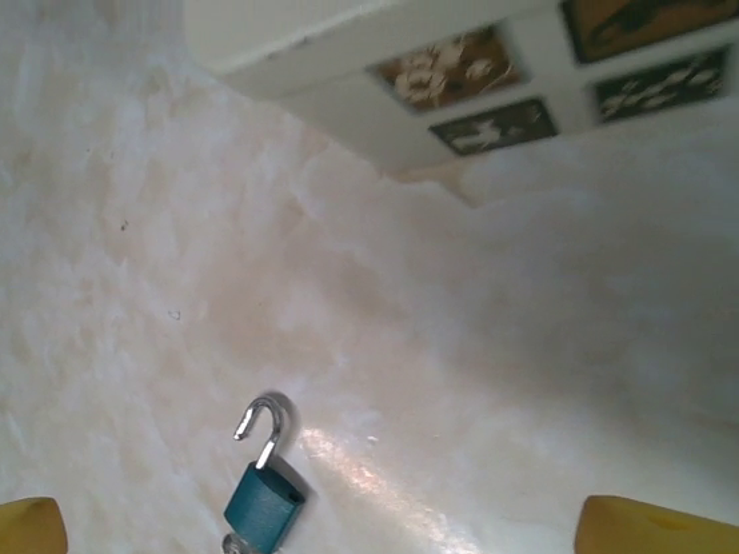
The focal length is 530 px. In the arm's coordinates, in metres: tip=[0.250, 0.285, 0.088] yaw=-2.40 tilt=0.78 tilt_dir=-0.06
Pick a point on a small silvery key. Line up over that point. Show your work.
Small silvery key: at (240, 553)
Going straight down, the gripper lands at: (466, 459)
Error right in the picture ~ -0.086 m
Error up in the picture ~ -0.042 m
Picture right, in the arm's axes = (cos(yaw), sin(yaw)) = (cos(-2.40), sin(-2.40)) = (-0.737, -0.675)
Picture up, in the arm's axes = (-sin(yaw), cos(yaw)) = (0.675, -0.737)
Move = error right * picture right + error up * picture up = -0.086 * (-0.737, -0.675) + (-0.042) * (0.675, -0.737) = (0.035, 0.089) m
Target = tip + move = (0.250, 0.285) + (0.035, 0.089) = (0.285, 0.374) m
Length of the move = sqrt(0.035**2 + 0.089**2) = 0.096 m
Lined up before the move (within 0.02 m)? 0.096 >= 0.02, so no
